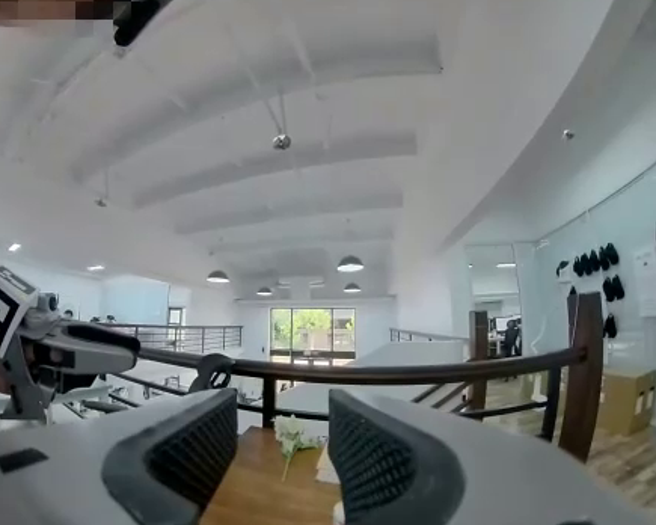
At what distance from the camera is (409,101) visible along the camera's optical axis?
8.163 feet

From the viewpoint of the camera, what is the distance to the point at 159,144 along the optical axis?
2407 millimetres

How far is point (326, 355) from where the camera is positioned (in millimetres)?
6073

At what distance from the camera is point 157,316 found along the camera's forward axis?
13.558 ft

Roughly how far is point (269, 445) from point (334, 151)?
141.18 inches

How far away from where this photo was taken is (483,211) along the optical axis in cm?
199.3

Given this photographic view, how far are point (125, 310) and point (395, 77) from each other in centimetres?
648.6

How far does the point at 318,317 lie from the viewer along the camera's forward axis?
20.870 feet

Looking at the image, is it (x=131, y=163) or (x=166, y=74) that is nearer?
(x=166, y=74)

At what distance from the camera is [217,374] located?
2.761ft

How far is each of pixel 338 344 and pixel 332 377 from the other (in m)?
5.59

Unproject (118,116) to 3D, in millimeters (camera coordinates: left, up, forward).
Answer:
(2476, 1897, 1825)

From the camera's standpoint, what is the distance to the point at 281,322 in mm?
6090

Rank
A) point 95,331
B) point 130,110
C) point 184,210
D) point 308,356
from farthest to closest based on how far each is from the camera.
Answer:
1. point 308,356
2. point 184,210
3. point 130,110
4. point 95,331

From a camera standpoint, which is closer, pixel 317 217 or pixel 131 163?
pixel 131 163

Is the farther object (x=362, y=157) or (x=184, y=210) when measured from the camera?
(x=184, y=210)

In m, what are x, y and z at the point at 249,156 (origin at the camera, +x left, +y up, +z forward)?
(1.166, 1.680, 3.235)

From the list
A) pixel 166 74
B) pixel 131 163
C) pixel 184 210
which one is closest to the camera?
pixel 166 74

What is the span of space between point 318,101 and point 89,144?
3.28 m

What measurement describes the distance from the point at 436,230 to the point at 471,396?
1973mm

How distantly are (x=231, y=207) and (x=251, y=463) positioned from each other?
4686mm

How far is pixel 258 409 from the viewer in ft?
3.02

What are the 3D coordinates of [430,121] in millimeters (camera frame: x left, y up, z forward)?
(-1290, 1692, 2517)
